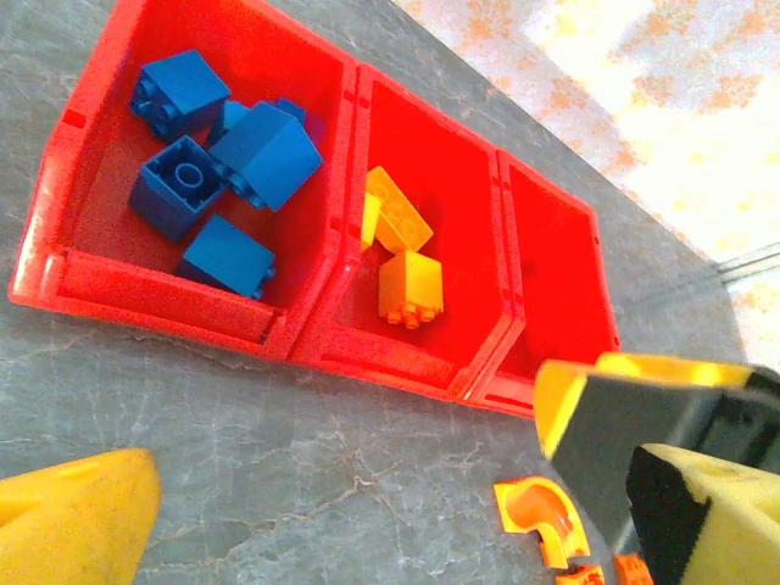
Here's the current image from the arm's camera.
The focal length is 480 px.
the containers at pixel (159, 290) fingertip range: 15.8 cm
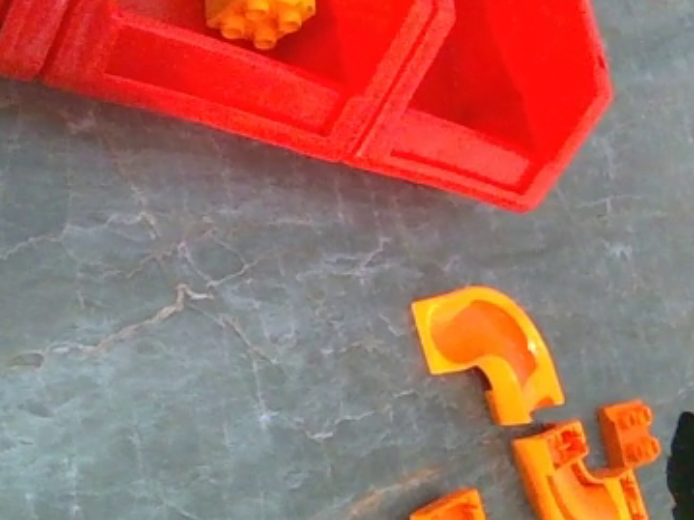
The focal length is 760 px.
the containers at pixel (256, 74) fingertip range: 17.6 cm
